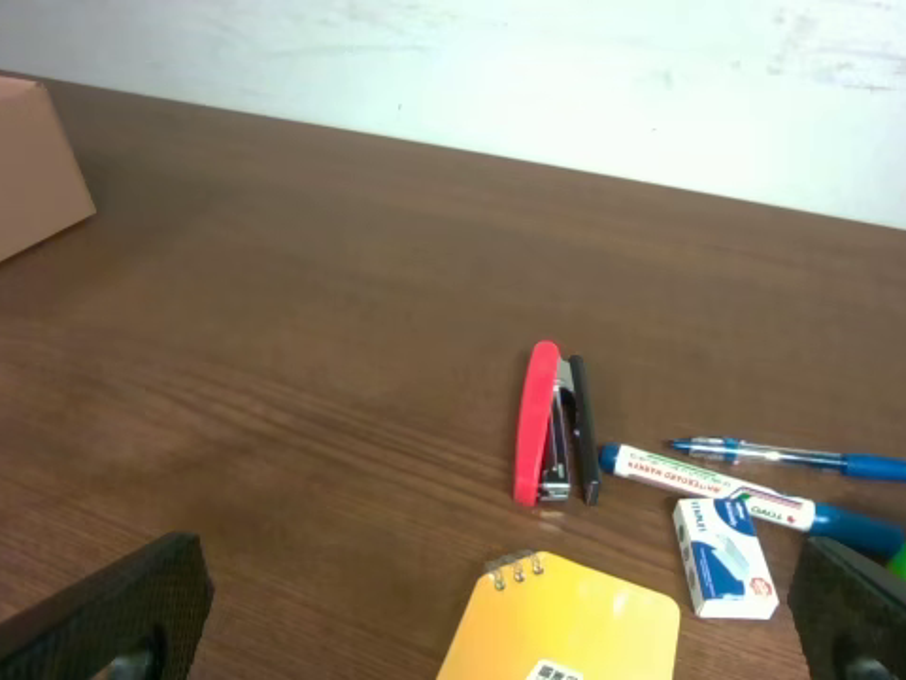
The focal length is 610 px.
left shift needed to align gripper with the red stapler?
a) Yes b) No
b) No

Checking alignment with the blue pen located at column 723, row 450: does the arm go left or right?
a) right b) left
a) right

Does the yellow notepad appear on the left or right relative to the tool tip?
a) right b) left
a) right

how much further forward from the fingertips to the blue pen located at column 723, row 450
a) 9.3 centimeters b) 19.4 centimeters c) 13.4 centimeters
b) 19.4 centimeters

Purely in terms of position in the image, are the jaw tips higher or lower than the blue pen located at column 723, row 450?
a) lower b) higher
a) lower

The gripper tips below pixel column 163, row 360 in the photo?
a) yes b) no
a) yes

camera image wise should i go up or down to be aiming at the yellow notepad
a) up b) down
b) down

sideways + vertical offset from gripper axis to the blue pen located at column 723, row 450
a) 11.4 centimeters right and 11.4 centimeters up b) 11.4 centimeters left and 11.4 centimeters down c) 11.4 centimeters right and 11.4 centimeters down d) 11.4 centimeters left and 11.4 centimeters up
c) 11.4 centimeters right and 11.4 centimeters down

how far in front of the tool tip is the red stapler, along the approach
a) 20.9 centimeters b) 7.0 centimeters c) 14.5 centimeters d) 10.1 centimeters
a) 20.9 centimeters

